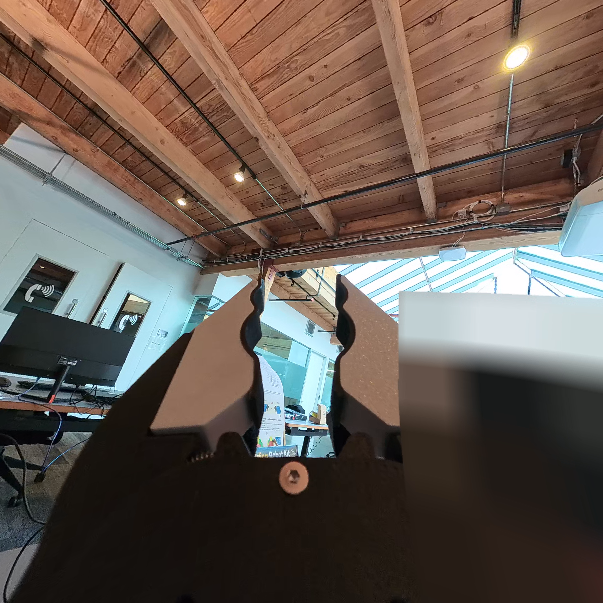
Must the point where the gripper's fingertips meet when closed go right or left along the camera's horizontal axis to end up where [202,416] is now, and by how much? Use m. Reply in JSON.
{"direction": "left", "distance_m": 0.025}

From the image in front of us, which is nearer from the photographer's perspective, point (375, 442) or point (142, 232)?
point (375, 442)

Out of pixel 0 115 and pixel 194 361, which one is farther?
pixel 0 115

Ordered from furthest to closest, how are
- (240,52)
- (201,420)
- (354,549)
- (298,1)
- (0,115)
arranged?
(0,115) > (240,52) > (298,1) > (201,420) > (354,549)

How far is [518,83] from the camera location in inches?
70.73

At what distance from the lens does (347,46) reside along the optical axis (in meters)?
1.83

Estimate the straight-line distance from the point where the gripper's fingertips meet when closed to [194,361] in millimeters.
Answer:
86

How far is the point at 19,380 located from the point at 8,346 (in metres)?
0.44

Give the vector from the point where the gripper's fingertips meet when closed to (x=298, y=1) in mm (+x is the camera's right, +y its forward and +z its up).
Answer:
(-19, 1519, 1968)

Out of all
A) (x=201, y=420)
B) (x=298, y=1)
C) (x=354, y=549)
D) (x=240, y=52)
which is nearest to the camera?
(x=354, y=549)

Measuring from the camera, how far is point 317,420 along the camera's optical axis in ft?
11.71

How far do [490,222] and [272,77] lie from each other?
2426 mm

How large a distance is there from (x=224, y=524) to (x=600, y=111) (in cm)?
316.5

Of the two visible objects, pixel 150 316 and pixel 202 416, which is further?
pixel 150 316

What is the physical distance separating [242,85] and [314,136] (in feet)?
2.48

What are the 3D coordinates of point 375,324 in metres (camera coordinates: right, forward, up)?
(0.028, 0.096, -0.009)

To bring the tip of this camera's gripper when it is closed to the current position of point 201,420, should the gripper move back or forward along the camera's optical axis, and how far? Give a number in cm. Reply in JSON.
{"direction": "back", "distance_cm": 8.9}

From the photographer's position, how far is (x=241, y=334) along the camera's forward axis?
9.2cm

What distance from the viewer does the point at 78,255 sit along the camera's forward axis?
372.3 cm

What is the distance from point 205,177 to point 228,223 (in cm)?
112.5

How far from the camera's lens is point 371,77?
1.96 meters

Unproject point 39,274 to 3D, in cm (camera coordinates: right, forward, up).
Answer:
(-352.4, 339.8, 36.9)

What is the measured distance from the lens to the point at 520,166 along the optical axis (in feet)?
7.62

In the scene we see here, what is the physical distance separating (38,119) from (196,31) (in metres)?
2.55

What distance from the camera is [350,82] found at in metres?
2.02

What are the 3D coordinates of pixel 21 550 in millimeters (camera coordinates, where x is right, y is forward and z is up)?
(-495, 447, -440)

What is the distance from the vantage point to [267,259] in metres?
4.24
